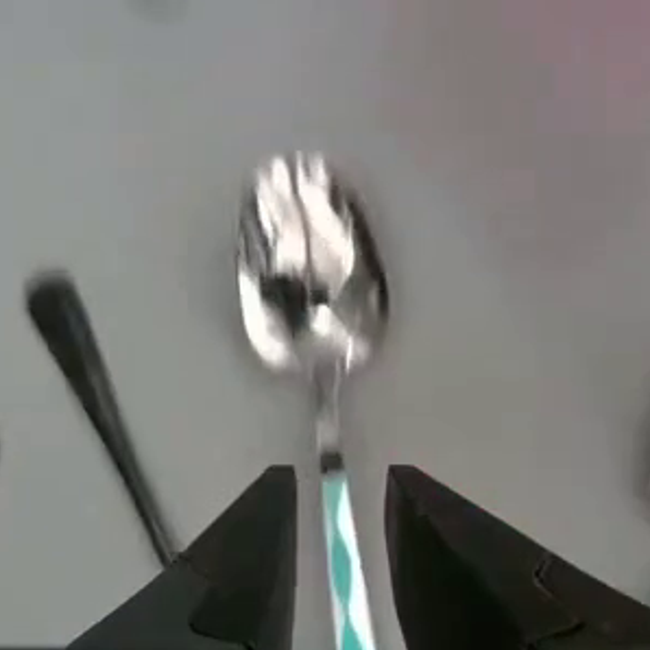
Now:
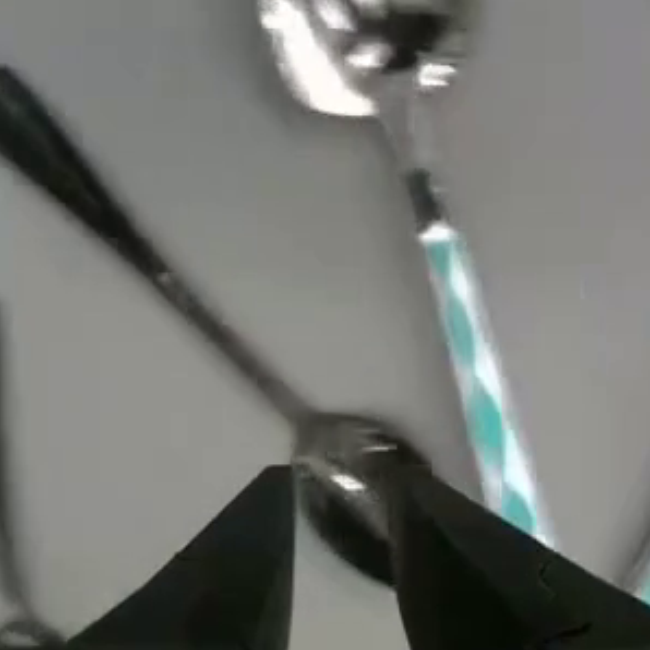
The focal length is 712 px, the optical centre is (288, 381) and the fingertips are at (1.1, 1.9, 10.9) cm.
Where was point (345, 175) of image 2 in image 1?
[277, 417]
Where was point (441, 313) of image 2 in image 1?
[331, 551]
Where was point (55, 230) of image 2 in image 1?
[58, 401]
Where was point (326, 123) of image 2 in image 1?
[271, 372]
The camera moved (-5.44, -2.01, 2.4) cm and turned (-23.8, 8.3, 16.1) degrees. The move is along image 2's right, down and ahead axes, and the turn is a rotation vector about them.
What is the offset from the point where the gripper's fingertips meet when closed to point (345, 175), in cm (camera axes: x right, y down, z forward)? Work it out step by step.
Same point in image 1: (277, 417)
Lens distortion: small
Without the rotation = (277, 417) rotated by (23.8, -8.3, -16.1) degrees = (136, 129)
Shift in x = 136 - 345 = -209 px
Pixels from centre = 136 - 288 = -152 px
Depth = (focal length * move right - pixels from centre * move ahead) / shift = (712 * (-5.44) - (-152) * 2.4) / (-209) = (-3873.28 - (-364.8)) / (-209) = -3508.48 / (-209) = 16.8 cm
Right of the camera = (x - centre x) * depth / focal length = (345 - 288) * 16.8 / 712 = 1.3 cm
Down from the camera = (y - centre y) * depth / focal length = (175 - 381) * 16.8 / 712 = -4.9 cm
Offset = (right, down, depth) - fingertips = (1.3, -4.9, 16.8) - (1.1, 1.9, 10.9) = (0.2, -6.8, 5.9) cm
Between the fingers? no
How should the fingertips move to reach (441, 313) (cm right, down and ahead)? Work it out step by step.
Same point in image 1: (331, 551)
Lens distortion: small
Without the rotation = (331, 551) rotated by (23.8, -8.3, -16.1) degrees = (231, 250)
Shift in x = 231 - 441 = -210 px
Pixels from centre = 231 - 288 = -57 px
Depth = (focal length * move right - pixels from centre * move ahead) / shift = (712 * (-5.44) - (-57) * 2.4) / (-210) = (-3873.28 - (-136.8)) / (-210) = -3736.48 / (-210) = 17.8 cm
Right of the camera = (x - centre x) * depth / focal length = (441 - 288) * 17.8 / 712 = 3.8 cm
Down from the camera = (y - centre y) * depth / focal length = (313 - 381) * 17.8 / 712 = -1.7 cm
Offset = (right, down, depth) - fingertips = (3.8, -1.7, 17.8) - (1.1, 1.9, 10.9) = (2.7, -3.6, 6.9) cm
Between the fingers? no
